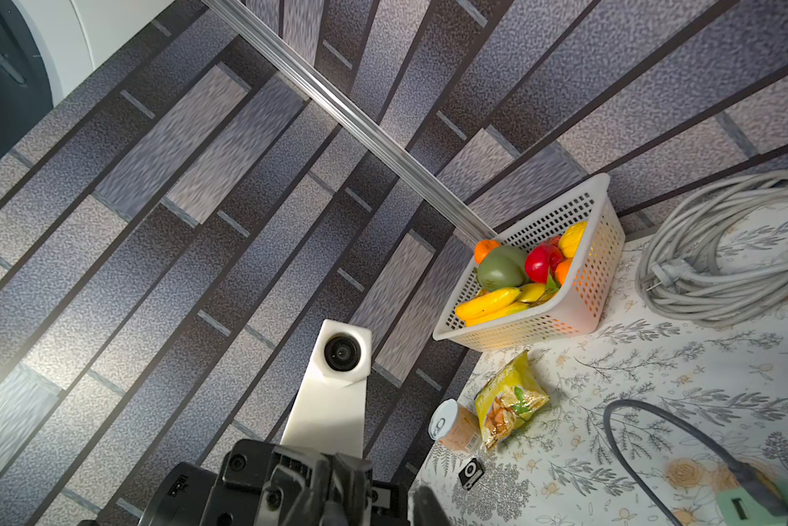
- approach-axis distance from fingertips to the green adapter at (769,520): 7.5 centimetres
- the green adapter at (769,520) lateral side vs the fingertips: Right
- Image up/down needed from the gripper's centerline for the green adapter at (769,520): Down
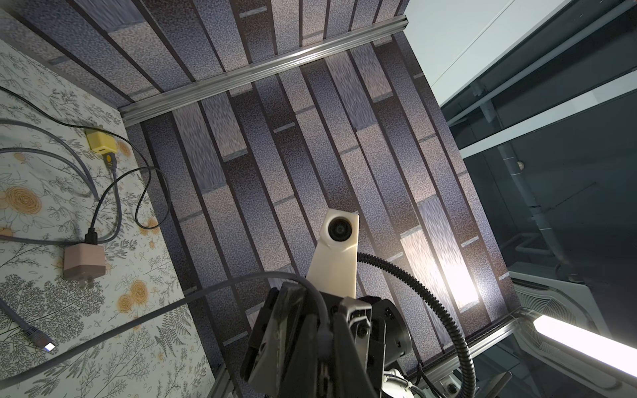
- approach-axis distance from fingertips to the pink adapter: 19.0 centimetres
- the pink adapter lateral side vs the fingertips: Left
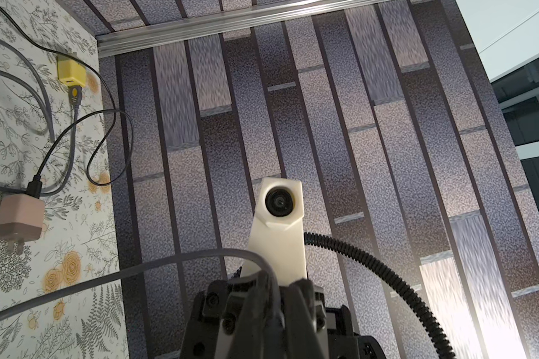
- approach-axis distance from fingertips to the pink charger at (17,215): 18.5 centimetres
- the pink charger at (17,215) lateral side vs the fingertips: Left
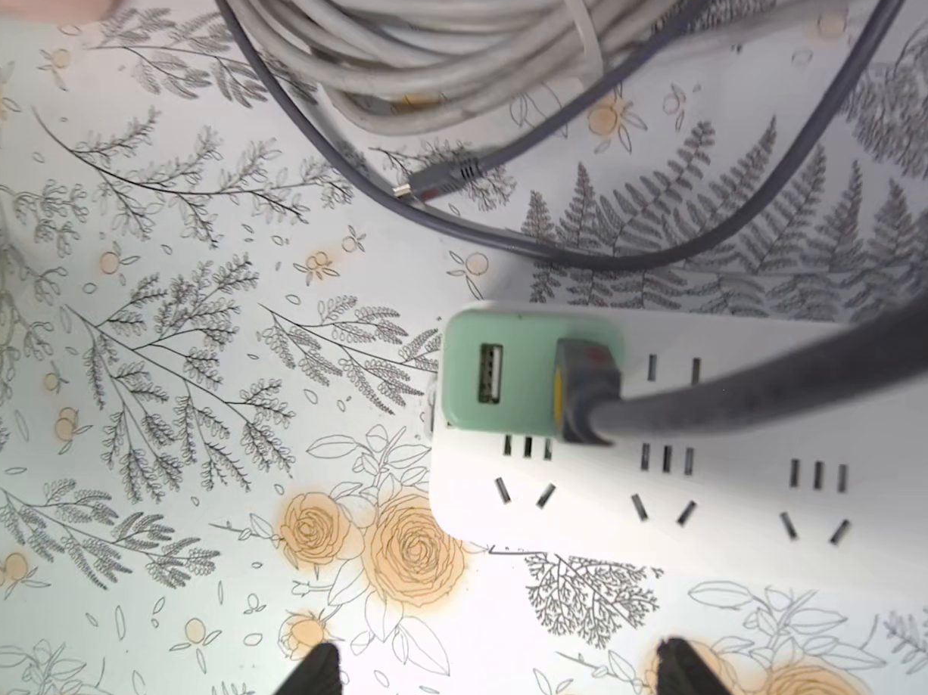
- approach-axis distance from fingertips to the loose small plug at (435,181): 13.3 centimetres
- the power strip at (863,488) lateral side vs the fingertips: Right
